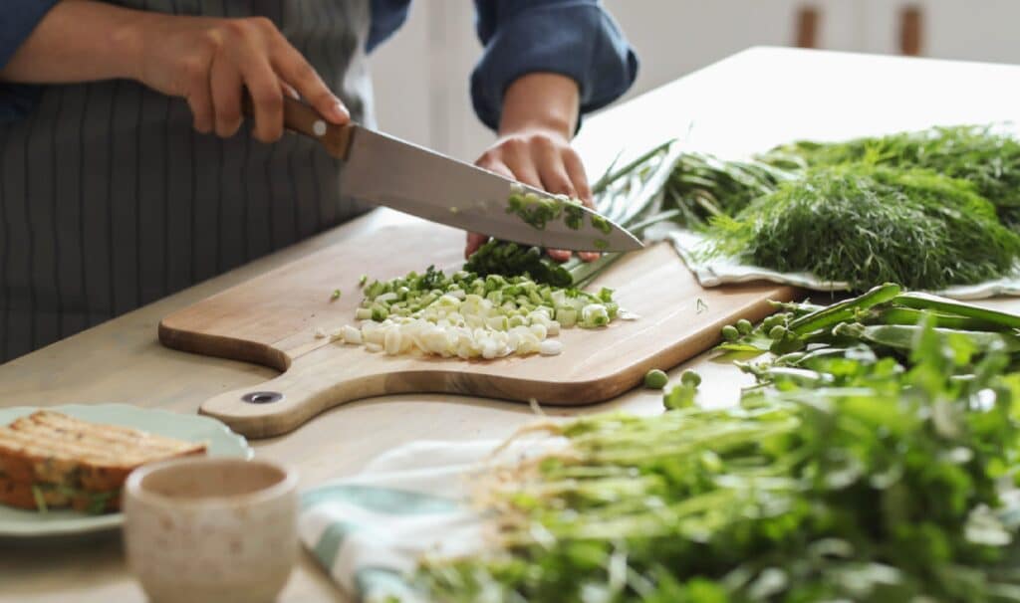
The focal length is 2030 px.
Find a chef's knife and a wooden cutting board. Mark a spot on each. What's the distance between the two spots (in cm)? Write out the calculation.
Chef's knife: at (448, 186), depth ≈ 147.5 cm
Wooden cutting board: at (364, 373), depth ≈ 128.7 cm
Offset across the image ≈ 13.8 cm
Depth offset = 147.5 − 128.7 = 18.8 cm
Distance = √(offset across the image² + depth offset²) = √(13.8² + 18.8²) = 23.3 cm
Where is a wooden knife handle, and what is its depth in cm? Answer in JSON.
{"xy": [309, 124], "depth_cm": 146.9}
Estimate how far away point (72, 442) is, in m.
1.106
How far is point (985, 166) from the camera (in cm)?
162.3
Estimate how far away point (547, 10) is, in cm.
174.7
